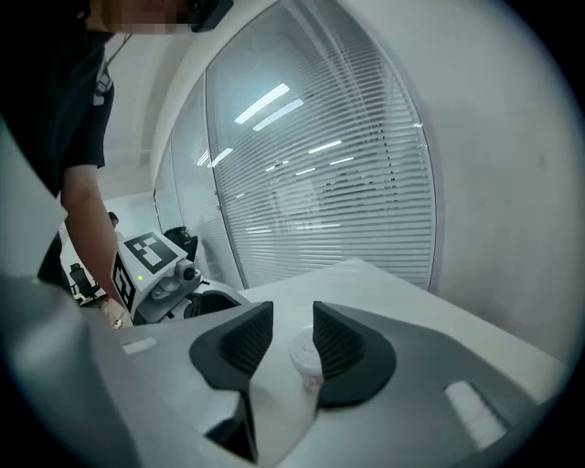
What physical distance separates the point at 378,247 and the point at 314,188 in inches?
13.42

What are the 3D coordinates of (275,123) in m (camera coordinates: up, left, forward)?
(0.507, 0.079, 0.550)

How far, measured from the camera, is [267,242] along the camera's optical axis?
771 mm

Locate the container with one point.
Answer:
[304, 356]

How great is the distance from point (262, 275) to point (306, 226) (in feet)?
1.58

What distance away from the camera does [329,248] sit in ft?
1.90

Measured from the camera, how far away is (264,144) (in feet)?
2.01

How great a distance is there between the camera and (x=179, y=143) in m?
1.17

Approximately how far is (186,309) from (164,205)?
10.127 feet

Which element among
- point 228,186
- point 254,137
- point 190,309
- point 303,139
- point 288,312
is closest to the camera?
point 190,309

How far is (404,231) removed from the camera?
0.41 meters

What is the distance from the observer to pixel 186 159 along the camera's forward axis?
43.76 inches

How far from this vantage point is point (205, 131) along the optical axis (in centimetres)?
81.1

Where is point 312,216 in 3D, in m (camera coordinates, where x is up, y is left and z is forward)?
(0.067, -0.085, 0.587)

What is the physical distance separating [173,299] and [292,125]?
26.96 inches

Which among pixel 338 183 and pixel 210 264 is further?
pixel 210 264

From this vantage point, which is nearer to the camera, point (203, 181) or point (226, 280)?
point (203, 181)

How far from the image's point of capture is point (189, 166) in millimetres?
1094
